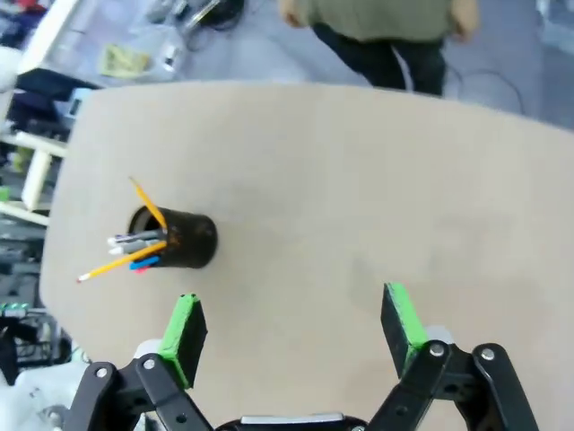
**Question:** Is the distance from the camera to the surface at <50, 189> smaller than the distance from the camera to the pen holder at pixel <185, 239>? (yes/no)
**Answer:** no

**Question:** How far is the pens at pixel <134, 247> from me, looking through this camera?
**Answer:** About 37.7 centimeters from the camera.

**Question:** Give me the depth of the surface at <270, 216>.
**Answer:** 41.3 centimeters, roughly.

